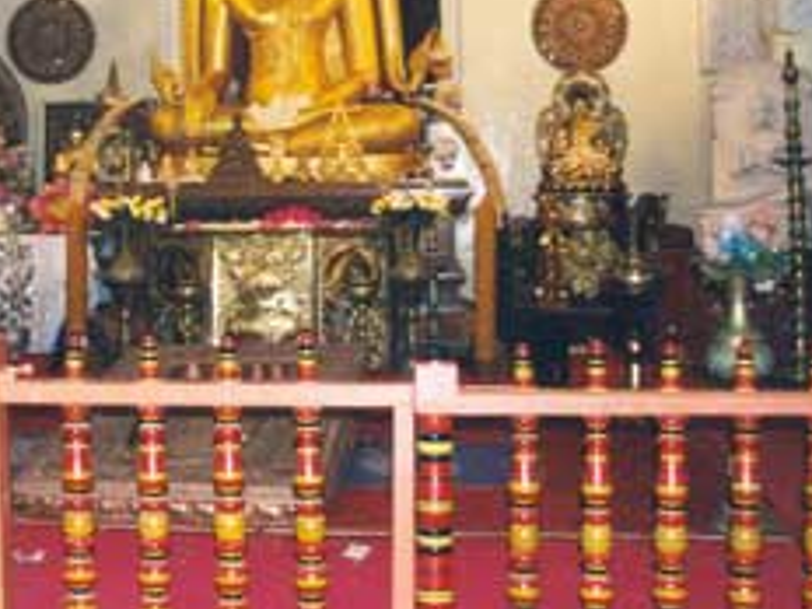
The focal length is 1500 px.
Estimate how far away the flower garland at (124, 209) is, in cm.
658.6
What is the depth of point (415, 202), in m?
6.516
